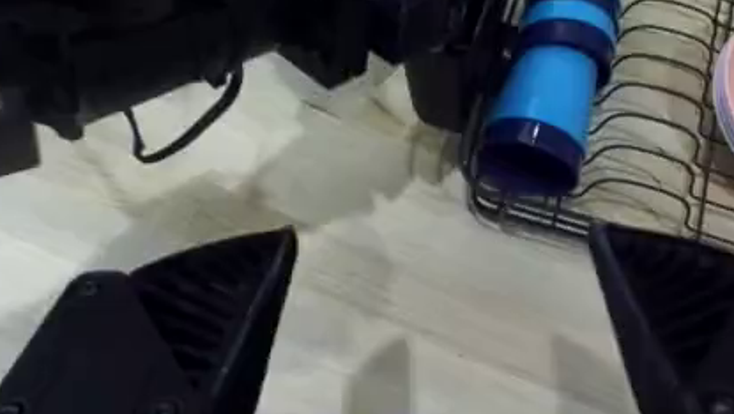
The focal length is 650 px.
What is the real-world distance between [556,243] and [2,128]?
1.218 ft

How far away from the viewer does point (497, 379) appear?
462 mm

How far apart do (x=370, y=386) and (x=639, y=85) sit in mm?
327

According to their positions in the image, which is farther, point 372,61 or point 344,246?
point 372,61

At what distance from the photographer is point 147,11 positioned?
24.8cm

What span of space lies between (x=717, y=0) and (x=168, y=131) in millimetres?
480

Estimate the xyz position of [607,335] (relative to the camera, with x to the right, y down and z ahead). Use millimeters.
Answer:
(178, 95, 466)

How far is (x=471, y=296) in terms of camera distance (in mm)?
480

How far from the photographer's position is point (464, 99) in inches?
17.00

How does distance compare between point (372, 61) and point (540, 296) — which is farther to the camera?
point (372, 61)

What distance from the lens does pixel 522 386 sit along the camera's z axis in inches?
18.09

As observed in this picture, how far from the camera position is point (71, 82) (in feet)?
0.82

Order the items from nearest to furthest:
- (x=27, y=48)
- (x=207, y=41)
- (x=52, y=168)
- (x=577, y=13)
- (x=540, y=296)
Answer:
(x=27, y=48) → (x=207, y=41) → (x=577, y=13) → (x=540, y=296) → (x=52, y=168)

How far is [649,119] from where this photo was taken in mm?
515

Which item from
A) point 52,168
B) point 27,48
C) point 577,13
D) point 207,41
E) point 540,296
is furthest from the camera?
point 52,168

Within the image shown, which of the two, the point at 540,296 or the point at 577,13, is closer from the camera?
the point at 577,13

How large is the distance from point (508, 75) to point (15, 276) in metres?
0.39

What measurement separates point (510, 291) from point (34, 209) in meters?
0.36

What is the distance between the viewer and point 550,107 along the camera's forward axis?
1.378 ft

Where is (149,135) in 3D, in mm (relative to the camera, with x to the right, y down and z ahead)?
(-169, -57, 526)

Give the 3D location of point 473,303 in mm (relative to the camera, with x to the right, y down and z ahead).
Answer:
(79, 72, 478)

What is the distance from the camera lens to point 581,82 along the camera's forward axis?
0.44 metres

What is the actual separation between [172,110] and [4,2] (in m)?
0.31
